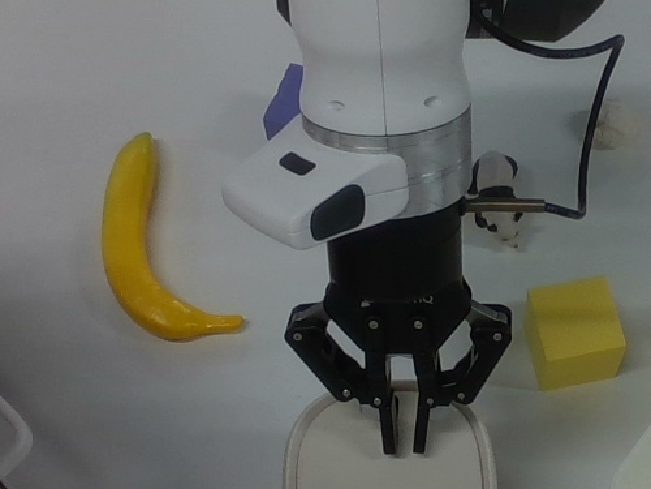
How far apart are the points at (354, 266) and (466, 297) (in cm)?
8.2
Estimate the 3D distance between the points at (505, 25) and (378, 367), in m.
0.20
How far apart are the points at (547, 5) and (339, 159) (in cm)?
14.9
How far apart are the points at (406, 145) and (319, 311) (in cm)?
14.0
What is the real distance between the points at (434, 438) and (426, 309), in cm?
9.8
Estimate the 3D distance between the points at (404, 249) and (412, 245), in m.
0.005
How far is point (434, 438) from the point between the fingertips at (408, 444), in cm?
2.1
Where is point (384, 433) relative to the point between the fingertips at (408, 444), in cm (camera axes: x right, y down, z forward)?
-1.3, -0.8, -1.8
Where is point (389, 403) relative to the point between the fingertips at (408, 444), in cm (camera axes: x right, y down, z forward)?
-1.0, -2.7, -1.7
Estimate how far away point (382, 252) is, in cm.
60.6
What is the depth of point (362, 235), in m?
0.60
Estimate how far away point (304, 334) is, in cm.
66.6
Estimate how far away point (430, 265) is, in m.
0.62
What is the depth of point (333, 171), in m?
0.56
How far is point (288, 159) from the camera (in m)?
0.58
